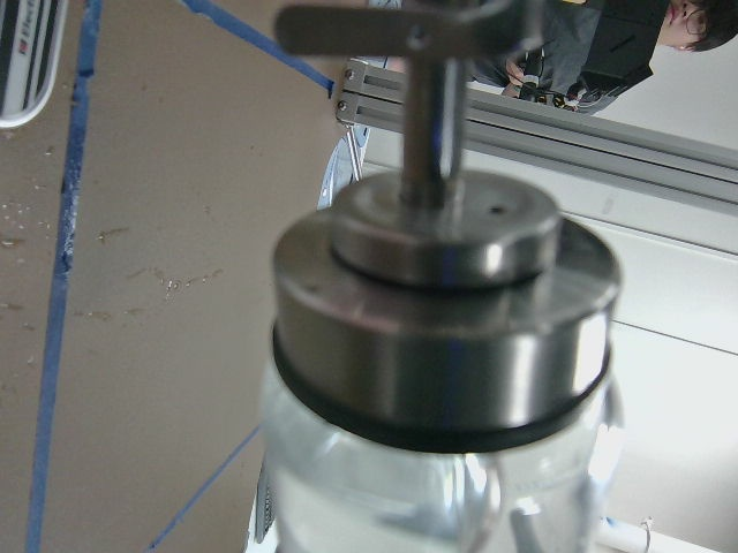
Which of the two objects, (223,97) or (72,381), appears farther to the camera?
(223,97)

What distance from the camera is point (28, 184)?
212 mm

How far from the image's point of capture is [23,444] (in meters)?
0.250

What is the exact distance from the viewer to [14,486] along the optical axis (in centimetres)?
25.1

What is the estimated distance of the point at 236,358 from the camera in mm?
503

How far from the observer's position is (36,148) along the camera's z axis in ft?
0.692

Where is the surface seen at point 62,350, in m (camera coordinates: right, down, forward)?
(-0.150, 0.037, 0.259)

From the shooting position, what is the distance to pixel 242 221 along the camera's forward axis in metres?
0.427

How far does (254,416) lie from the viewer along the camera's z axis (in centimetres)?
61.1

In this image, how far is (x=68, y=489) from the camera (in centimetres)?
29.5

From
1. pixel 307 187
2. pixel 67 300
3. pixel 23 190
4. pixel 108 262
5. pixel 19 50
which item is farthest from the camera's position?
pixel 307 187

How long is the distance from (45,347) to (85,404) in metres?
0.057

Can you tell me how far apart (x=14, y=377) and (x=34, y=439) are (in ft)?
0.139

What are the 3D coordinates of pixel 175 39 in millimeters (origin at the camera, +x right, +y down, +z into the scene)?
(-102, -123, 279)

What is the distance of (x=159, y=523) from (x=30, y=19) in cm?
39.0

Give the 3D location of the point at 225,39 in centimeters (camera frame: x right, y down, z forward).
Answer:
(-8.9, -14.4, 32.6)

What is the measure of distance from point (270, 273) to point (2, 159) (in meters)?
0.337

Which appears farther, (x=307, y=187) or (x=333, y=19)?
(x=307, y=187)

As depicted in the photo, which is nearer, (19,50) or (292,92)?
(19,50)

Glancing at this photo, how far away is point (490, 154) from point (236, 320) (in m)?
0.307

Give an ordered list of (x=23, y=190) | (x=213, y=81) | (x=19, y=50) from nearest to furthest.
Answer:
(x=19, y=50), (x=23, y=190), (x=213, y=81)

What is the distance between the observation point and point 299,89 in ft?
1.537

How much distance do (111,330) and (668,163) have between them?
0.497 m
